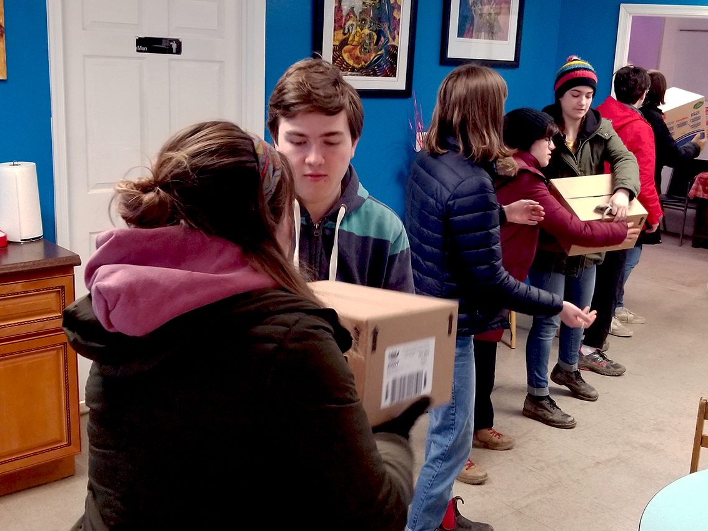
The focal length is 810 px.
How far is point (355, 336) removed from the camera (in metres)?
1.28

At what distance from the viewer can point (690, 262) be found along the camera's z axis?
7323 millimetres

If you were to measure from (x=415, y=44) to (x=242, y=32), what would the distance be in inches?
45.0

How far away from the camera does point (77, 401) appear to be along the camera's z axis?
10.4ft

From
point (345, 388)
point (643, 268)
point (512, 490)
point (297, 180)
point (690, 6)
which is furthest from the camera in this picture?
point (643, 268)

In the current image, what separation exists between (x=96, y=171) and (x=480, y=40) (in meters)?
2.52

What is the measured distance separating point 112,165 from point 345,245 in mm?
2212

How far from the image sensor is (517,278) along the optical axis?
3.00 metres

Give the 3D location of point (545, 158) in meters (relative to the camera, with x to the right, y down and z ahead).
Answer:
(0.73, -0.40, 3.03)

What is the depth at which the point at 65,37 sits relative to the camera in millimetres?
3377

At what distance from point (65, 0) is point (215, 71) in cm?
74

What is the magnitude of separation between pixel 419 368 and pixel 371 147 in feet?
10.3

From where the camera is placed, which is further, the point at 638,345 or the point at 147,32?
the point at 638,345

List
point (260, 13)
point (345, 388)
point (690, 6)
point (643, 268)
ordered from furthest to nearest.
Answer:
point (643, 268) > point (690, 6) > point (260, 13) > point (345, 388)

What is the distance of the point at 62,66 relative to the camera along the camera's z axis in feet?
11.0

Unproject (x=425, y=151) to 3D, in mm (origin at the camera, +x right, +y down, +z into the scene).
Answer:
(236, -372, 2639)

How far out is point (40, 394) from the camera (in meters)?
3.09

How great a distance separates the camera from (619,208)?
3358mm

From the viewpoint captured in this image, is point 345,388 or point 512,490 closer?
point 345,388

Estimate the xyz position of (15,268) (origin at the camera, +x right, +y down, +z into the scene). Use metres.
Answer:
(-1.18, 0.01, 2.92)

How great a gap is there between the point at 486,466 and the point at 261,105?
78.4 inches

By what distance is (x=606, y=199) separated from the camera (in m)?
3.43
